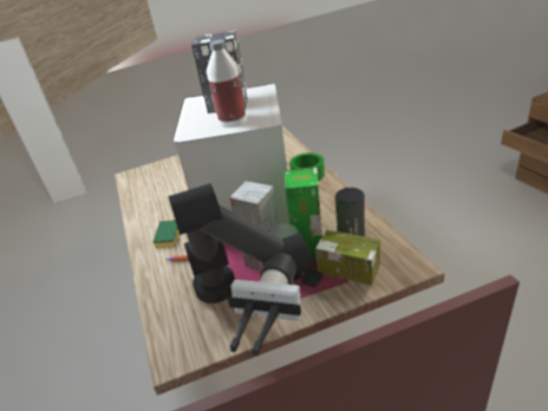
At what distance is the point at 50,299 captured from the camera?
2009 millimetres

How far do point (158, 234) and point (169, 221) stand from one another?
0.185 ft

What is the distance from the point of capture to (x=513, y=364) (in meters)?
1.512

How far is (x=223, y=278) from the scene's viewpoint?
0.958 metres

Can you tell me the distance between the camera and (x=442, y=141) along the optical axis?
272.5 cm

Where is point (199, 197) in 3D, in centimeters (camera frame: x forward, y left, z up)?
(74.1, 12.8, 1.3)

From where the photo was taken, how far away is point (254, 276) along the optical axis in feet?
3.306

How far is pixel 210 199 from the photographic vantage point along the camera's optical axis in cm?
74.2

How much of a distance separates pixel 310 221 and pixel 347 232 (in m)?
0.121

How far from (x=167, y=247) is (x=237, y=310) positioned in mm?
455

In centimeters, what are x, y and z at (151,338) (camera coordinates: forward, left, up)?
(89.7, 25.5, -27.6)

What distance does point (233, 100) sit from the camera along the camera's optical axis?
0.939 m

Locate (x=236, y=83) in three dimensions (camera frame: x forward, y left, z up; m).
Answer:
(0.928, 0.080, 0.259)

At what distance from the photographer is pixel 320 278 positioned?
38.18 inches

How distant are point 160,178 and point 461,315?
39.27 inches

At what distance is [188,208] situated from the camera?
2.404ft

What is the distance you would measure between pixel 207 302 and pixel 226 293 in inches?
1.88
